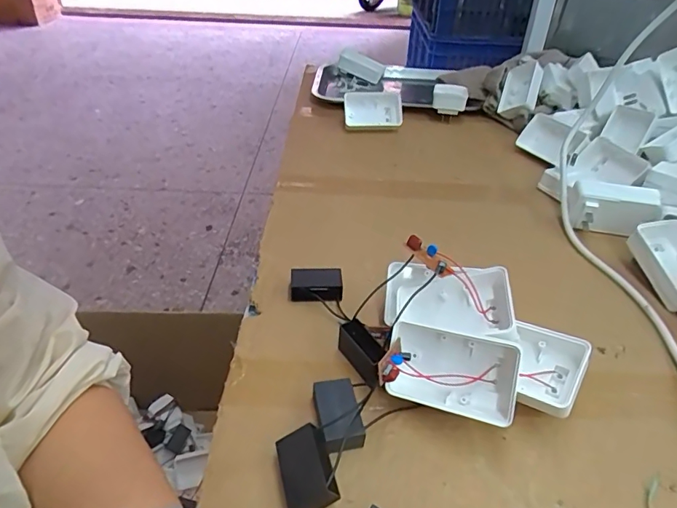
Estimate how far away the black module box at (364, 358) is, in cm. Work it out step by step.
Edge pixels: (339, 328), (378, 379)
True span ~ 5.2 cm
Span in the image = sqrt((378 - 339)**2 + (379 - 328)**2) = 64 px
Focal length ~ 480 px
Distance = focal length * true span / span in the image = 480 * 5.2 / 64 = 39.0 cm
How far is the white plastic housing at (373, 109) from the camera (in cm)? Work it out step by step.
Edge pixels: (344, 111), (402, 111)
True span ~ 9.4 cm
Span in the image = 402 - 344 = 58 px
Distance = focal length * true span / span in the image = 480 * 9.4 / 58 = 77.8 cm
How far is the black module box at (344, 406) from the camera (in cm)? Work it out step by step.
Edge pixels: (328, 380), (348, 450)
True span ~ 5.2 cm
Span in the image = sqrt((348 - 328)**2 + (450 - 380)**2) = 73 px
Distance = focal length * true span / span in the image = 480 * 5.2 / 73 = 34.2 cm
